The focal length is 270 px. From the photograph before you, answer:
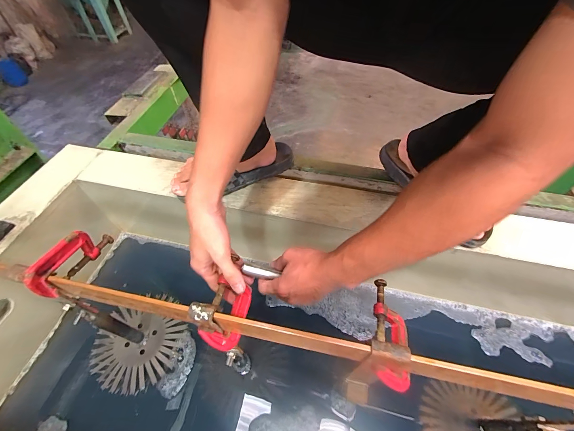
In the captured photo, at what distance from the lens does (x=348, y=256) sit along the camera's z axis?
1.039 ft

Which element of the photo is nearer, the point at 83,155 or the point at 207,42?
the point at 207,42

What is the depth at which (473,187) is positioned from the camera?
211mm

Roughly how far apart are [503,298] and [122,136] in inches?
42.12

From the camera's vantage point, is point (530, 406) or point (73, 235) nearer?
point (73, 235)

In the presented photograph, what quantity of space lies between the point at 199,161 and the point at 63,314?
614 mm

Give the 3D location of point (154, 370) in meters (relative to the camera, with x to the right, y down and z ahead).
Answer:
(-0.288, 0.339, 0.580)

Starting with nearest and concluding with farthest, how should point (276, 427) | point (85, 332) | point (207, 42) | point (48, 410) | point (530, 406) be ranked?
point (207, 42) → point (530, 406) → point (276, 427) → point (48, 410) → point (85, 332)

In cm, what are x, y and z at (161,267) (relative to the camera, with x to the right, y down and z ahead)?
(-37.0, 15.4, 78.4)

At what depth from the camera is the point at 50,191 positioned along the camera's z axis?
584 mm

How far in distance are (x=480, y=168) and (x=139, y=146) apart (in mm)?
722

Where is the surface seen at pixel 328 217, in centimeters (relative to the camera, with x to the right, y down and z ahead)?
(8.2, 0.5, 53.0)

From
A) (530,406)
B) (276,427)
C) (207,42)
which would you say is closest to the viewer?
(207,42)

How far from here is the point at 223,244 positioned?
0.340 meters

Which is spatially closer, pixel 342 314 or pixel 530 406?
pixel 530 406

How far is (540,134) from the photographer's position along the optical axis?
0.170m

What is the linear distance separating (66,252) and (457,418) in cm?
81.1

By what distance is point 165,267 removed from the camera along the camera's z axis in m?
0.789

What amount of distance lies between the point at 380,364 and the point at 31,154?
3.504 ft

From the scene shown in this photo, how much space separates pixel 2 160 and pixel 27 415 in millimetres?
685

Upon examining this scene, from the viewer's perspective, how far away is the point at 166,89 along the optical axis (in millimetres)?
850

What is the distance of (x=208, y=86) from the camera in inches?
11.65

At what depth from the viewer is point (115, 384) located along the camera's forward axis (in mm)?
565
